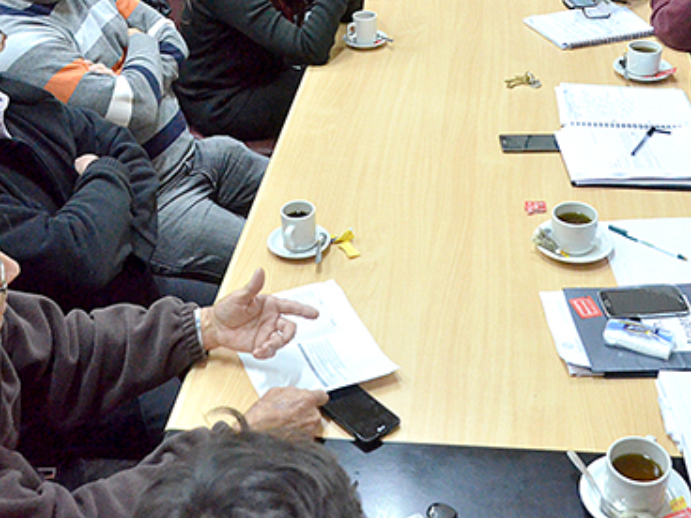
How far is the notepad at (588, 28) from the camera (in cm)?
273.8
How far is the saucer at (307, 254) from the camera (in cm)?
170.6
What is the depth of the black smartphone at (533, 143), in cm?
208.2
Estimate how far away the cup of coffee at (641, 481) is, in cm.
121.0
